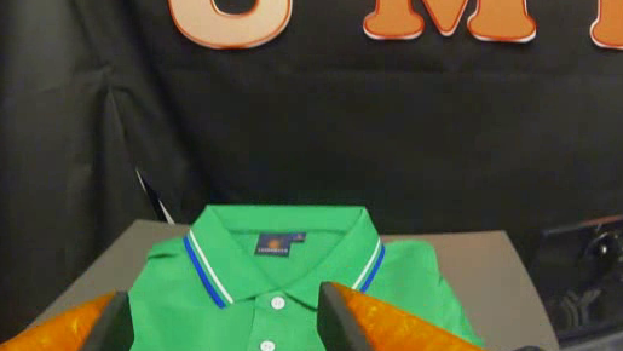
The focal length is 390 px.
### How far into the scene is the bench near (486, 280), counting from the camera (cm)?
33 cm

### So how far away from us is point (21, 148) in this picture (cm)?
60 cm

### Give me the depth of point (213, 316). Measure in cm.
28 cm

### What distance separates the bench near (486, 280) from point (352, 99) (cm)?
59 cm

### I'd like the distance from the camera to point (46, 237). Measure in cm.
68 cm

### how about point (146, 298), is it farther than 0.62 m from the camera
No

